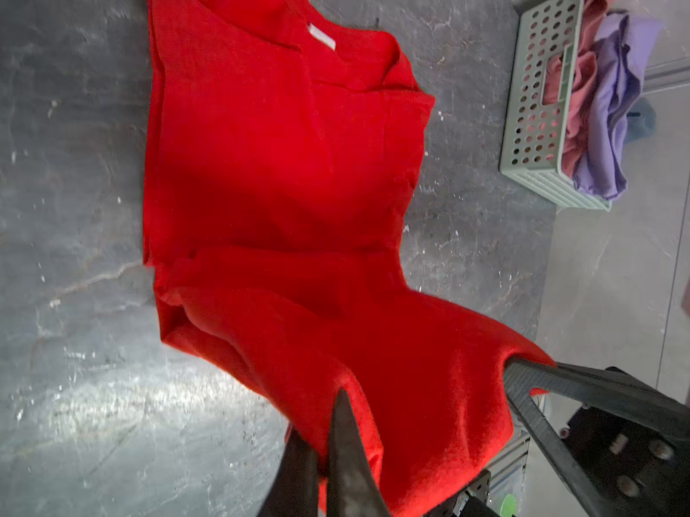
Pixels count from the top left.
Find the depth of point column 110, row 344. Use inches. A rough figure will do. 7 inches
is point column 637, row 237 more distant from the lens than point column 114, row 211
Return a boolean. true
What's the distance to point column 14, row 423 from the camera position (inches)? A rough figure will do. 6 inches
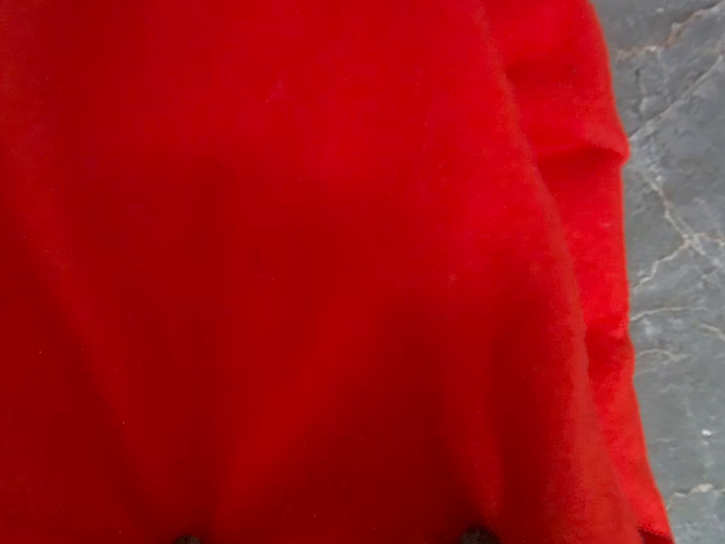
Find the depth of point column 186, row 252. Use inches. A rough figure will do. 3 inches
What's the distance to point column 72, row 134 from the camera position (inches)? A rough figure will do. 3 inches
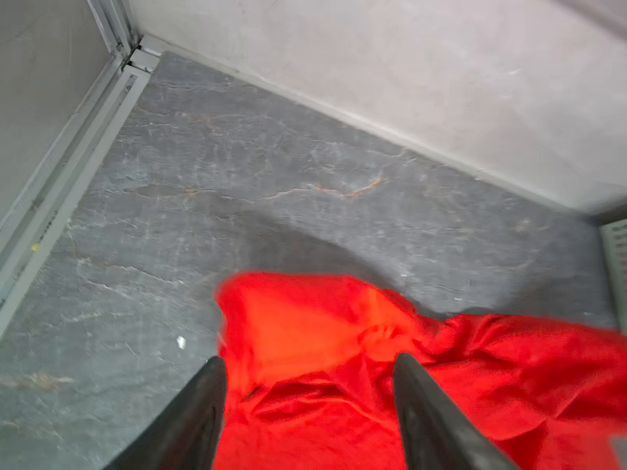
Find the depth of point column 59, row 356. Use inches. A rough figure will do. 10 inches
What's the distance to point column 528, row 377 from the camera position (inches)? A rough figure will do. 13 inches
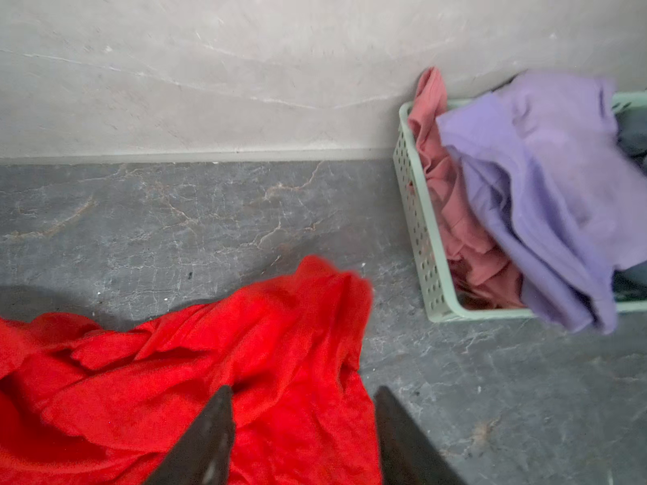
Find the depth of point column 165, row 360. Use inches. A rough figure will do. 11 inches
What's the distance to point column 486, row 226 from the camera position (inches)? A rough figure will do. 10 inches
